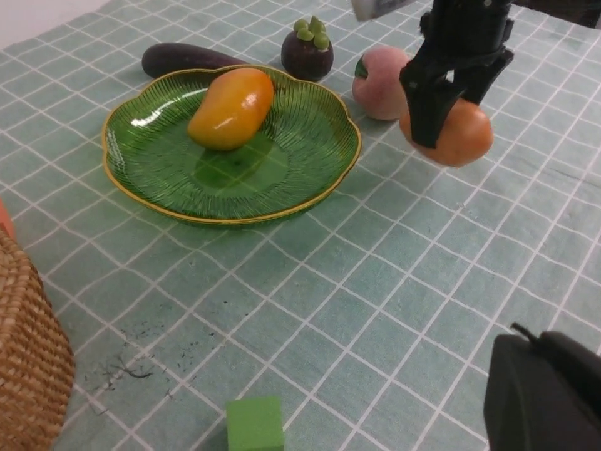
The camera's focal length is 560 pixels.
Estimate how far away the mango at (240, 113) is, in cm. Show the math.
Real size ≈ 6.3 cm
Opposite edges: (205, 94), (261, 125)
Size in pixels = sqrt((261 - 205)^2 + (125 - 94)^2) = 64 px
Distance = focal length * real size / size in pixels = 560 * 6.3 / 64 = 55.1 cm
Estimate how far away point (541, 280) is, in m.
0.468
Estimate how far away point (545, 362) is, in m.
0.102
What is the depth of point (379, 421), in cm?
37.4
